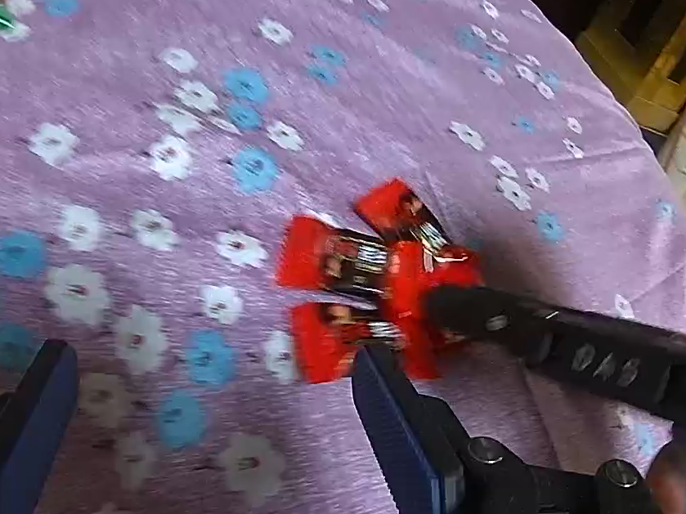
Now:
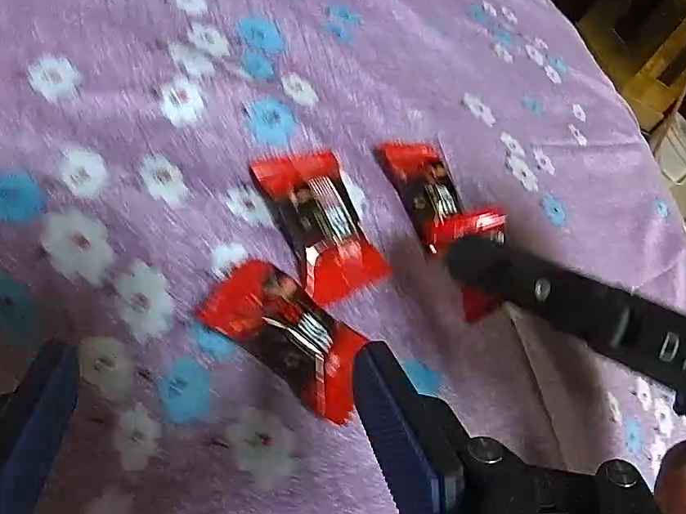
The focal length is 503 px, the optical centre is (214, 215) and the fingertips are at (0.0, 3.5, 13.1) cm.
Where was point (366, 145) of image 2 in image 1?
[350, 182]
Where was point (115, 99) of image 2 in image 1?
[109, 159]
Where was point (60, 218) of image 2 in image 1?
[60, 270]
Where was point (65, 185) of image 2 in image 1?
[65, 240]
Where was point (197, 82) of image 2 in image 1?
[184, 138]
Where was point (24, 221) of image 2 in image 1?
[28, 275]
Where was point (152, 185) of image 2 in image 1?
[144, 235]
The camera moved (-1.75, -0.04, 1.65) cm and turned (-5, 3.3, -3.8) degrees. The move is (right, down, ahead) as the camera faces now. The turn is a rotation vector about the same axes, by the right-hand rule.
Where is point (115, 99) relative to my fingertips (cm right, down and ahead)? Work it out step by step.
In image 1: (109, 159)
Lens distortion: small
Corrected for the turn = (109, 159) rotated by (5, -3.3, 3.8) degrees = (82, 105)
Disparity in x = 82 - 115 = -33 px
Pixels from centre = 82 - 214 = -132 px
Depth = (focal length · move right - pixels from centre · move ahead) / disparity = (503 · (-1.75) - (-132) · 1.65) / (-33) = (-880.25 - (-217.8)) / (-33) = -662.45 / (-33) = 20.1 cm
Right of the camera ≈ -4.1 cm
Down from the camera ≈ -4.8 cm
From the fingertips = (right, down, depth) - fingertips = (-4.1, -4.8, 20.1) - (0.0, 3.5, 13.1) = (-4.1, -8.3, 7.0) cm
Between the fingers? no
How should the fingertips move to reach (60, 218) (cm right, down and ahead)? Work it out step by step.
In image 1: (60, 270)
Lens distortion: small
Corrected for the turn = (60, 270) rotated by (5, -3.3, 3.8) degrees = (27, 215)
Disparity in x = 27 - 60 = -33 px
Pixels from centre = 27 - 214 = -187 px
Depth = (focal length · move right - pixels from centre · move ahead) / disparity = (503 · (-1.75) - (-187) · 1.65) / (-33) = (-880.25 - (-308.55)) / (-33) = -571.7 / (-33) = 17.3 cm
Right of the camera ≈ -5.5 cm
Down from the camera ≈ 0.1 cm
From the fingertips = (right, down, depth) - fingertips = (-5.5, 0.1, 17.3) - (0.0, 3.5, 13.1) = (-5.5, -3.4, 4.2) cm
Between the fingers? no
